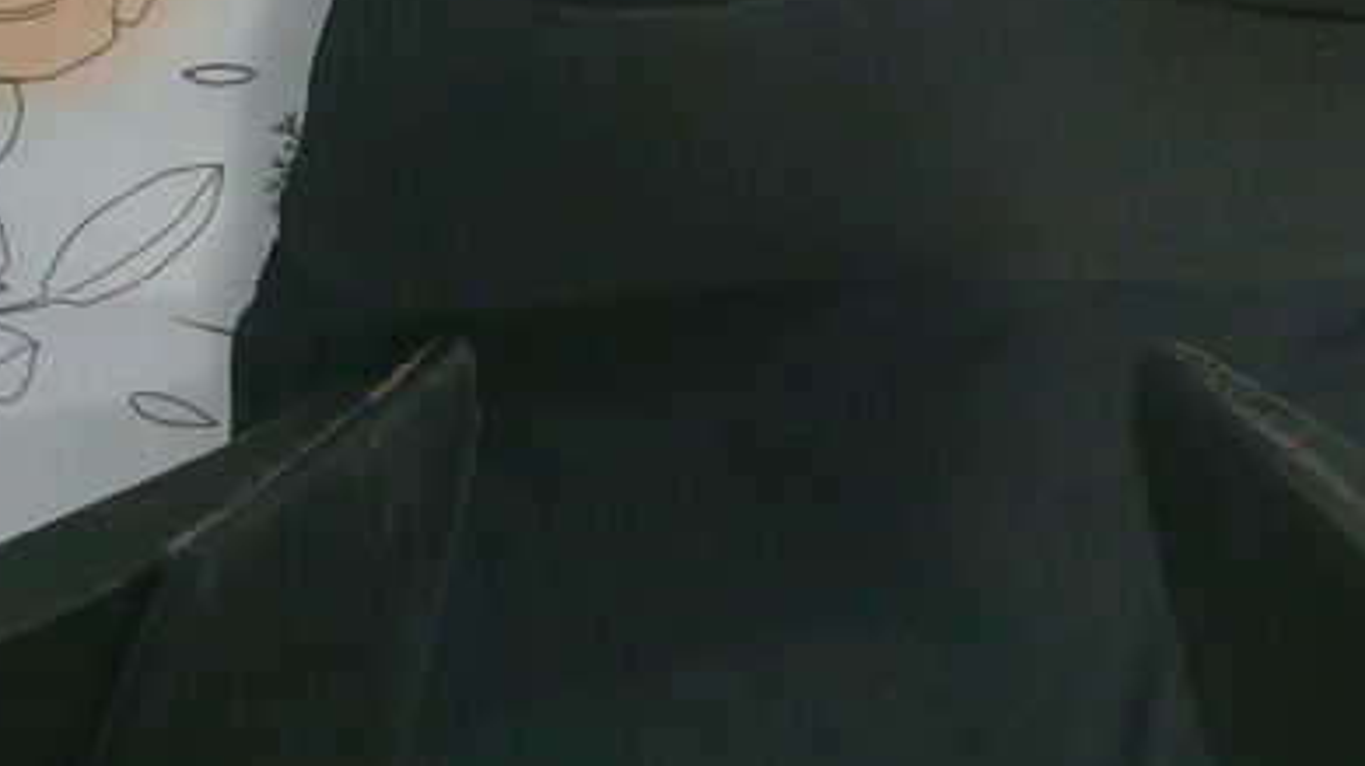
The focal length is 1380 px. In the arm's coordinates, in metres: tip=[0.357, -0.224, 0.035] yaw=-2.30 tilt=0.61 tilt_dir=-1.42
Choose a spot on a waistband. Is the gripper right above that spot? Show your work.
Waistband: pixel (610, 75)
Where the gripper would land: (751, 316)
Gap right in the picture ≈ -0.016 m
Gap up in the picture ≈ 0.033 m
Picture right, in the arm's axes = (cos(yaw), sin(yaw)) = (cos(-2.30), sin(-2.30)) = (-0.666, -0.746)
Picture up, in the arm's axes = (-sin(yaw), cos(yaw)) = (0.746, -0.666)
Move = gap right × picture right + gap up × picture up = -0.016 × (-0.666, -0.746) + 0.033 × (0.746, -0.666) = (0.035, -0.010) m
Target = tip + move = (0.357, -0.224) + (0.035, -0.010) = (0.392, -0.234) m
Length of the move = √(0.035² + (-0.010)²) = 0.036 m
Lined up (within 0.02 m)? 0.036 ≥ 0.02, so no
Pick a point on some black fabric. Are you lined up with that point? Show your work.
Black fabric: pixel (813, 204)
Where the gripper would land: (751, 316)
Gap right in the picture ≈ 0.007 m
Gap up in the picture ≈ 0.015 m
Picture right, in the arm's axes = (cos(yaw), sin(yaw)) = (cos(-2.30), sin(-2.30)) = (-0.666, -0.746)
Picture up, in the arm's axes = (-sin(yaw), cos(yaw)) = (0.746, -0.666)
Move = gap right × picture right + gap up × picture up = 0.007 × (-0.666, -0.746) + 0.015 × (0.746, -0.666) = (0.007, -0.015) m
Target = tip + move = (0.357, -0.224) + (0.007, -0.015) = (0.364, -0.239) m
Length of the move = √(0.007² + (-0.015)²) = 0.017 m
Lined up (within 0.02 m)? 0.017 < 0.02, so yes
